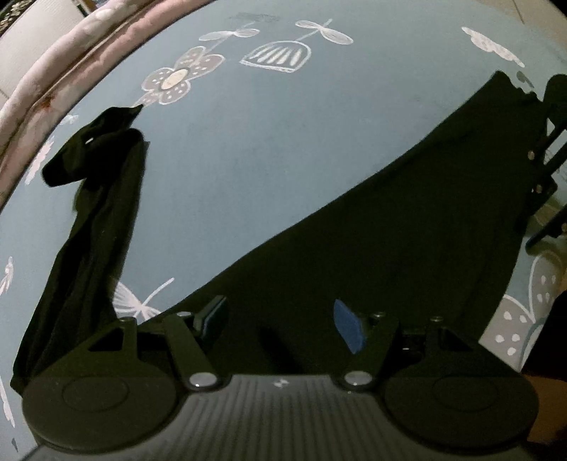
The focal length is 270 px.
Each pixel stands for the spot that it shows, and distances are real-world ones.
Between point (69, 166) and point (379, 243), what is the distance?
380 mm

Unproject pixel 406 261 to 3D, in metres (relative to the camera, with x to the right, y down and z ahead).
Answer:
(0.098, 0.015, 0.189)

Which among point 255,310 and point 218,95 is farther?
point 218,95

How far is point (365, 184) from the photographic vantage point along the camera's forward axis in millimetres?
218

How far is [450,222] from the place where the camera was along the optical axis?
19.1cm

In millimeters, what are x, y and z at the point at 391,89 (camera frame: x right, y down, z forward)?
(129, -178, 251)

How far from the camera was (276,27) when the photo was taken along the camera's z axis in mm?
350

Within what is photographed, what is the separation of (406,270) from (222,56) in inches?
16.19

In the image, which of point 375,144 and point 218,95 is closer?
point 375,144

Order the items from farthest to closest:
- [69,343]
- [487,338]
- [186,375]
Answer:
[69,343], [487,338], [186,375]

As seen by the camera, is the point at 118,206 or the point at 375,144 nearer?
the point at 375,144

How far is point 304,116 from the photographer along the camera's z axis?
0.260 meters

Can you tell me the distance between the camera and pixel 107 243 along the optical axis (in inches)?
9.97

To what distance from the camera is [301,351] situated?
0.184 metres

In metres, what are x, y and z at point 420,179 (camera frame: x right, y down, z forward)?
(0.126, -0.055, 0.209)

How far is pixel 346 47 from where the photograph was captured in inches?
11.53

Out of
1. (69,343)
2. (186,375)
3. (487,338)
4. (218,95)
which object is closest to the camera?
(186,375)

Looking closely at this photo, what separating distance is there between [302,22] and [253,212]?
1.240 ft

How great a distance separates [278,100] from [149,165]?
0.174 m

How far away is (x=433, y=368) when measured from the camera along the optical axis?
61 mm

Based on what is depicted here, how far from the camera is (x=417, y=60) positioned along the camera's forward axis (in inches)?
10.26

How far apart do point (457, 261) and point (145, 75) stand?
23.54 inches

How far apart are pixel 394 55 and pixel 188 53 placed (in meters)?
0.372
